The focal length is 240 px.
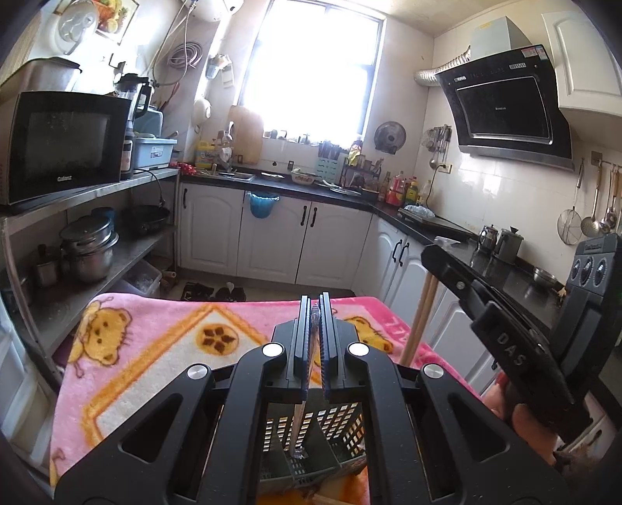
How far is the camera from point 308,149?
1882 mm

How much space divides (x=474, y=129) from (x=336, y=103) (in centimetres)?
121.6

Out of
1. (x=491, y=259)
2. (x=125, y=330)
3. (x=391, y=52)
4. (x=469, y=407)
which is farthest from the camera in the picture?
(x=391, y=52)

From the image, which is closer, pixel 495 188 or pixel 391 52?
pixel 495 188

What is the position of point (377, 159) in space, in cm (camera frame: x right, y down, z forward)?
(58.3, -77.4, 193.8)

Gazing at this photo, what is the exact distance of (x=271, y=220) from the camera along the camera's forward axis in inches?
57.72

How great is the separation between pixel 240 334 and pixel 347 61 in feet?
7.713

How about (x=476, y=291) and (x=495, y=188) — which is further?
(x=495, y=188)

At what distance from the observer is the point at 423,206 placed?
1506mm

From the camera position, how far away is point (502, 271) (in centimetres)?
76.3

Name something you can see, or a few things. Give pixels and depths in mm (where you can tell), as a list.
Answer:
- blanket (156, 357): 338 mm
- shelf (117, 187)
- basket (311, 447): 211 mm
- thin utensil (297, 431)
- microwave (58, 144)

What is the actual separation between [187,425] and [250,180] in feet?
5.018

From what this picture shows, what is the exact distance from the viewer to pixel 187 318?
468mm

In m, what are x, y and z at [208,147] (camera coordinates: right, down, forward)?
(-0.802, -0.794, 1.650)

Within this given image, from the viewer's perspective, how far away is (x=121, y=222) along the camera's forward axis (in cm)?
103.6

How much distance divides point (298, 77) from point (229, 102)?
25.43 inches

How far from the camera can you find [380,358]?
7.4 centimetres

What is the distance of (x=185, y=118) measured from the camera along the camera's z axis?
1.362 metres
